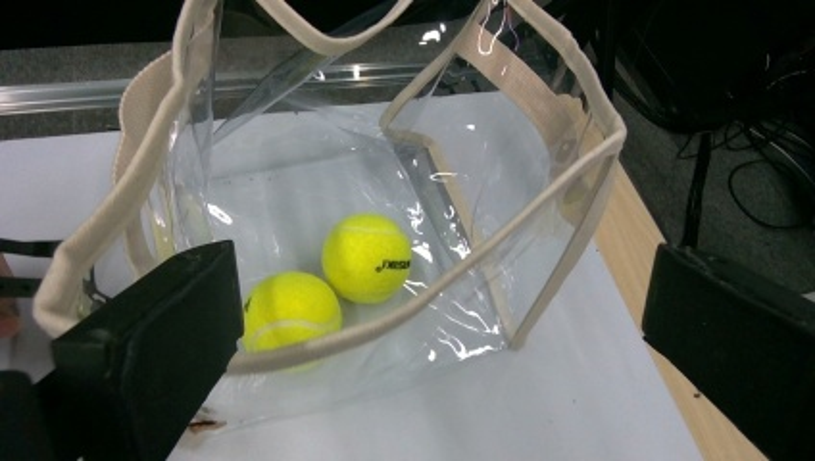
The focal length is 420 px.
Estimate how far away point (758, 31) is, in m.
1.103
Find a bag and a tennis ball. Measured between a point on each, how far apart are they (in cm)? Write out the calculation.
Bag: at (473, 156), depth ≈ 41.7 cm
Tennis ball: at (366, 246), depth ≈ 30.2 cm
Offset in the image plane ≈ 12.9 cm
Depth offset = 41.7 − 30.2 = 11.5 cm
Distance = √(offset in the image plane² + depth offset²) = √(12.9² + 11.5²) = 17.3 cm
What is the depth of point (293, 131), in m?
0.388
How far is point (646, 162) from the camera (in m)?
1.349
